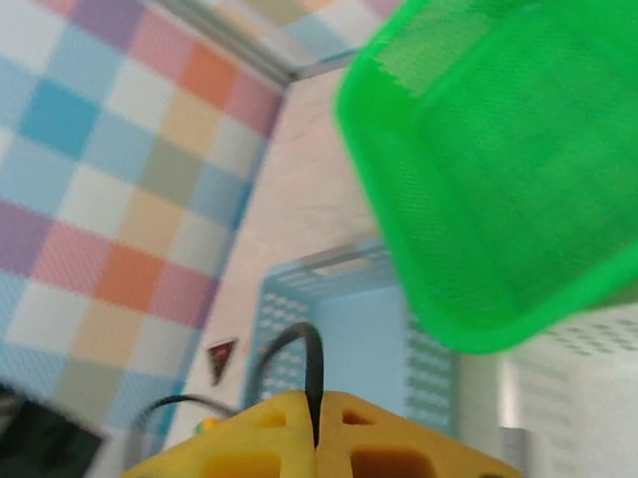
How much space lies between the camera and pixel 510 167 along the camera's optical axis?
486mm

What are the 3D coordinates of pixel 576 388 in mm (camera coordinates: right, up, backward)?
(185, -108, -377)

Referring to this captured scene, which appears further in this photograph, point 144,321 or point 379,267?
point 144,321

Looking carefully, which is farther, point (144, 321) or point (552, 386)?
point (144, 321)

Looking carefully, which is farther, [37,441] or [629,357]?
[629,357]

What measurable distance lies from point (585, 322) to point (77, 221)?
2.146 ft

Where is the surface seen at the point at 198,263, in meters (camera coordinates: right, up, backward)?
(-0.198, -0.040, -0.850)

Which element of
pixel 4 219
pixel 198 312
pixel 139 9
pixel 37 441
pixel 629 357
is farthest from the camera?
pixel 198 312

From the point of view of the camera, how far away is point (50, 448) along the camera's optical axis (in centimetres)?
23.6

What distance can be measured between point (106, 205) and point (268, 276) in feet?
1.065

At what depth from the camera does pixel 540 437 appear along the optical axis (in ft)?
1.095

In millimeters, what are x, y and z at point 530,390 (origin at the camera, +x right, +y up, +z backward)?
(137, -98, -339)

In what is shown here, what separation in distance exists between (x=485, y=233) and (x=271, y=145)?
45.7 centimetres

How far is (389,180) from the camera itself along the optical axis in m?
0.492

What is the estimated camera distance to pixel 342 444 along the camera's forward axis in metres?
0.072

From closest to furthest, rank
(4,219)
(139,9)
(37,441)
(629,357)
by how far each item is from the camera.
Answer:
(37,441) < (629,357) < (4,219) < (139,9)

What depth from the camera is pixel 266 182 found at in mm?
818

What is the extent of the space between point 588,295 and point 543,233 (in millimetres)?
143

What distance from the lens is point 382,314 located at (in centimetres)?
54.0

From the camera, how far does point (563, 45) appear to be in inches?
19.24

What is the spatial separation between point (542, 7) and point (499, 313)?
1.047 ft

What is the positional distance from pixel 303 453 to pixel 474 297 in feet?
1.228

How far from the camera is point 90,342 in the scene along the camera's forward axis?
0.747 meters
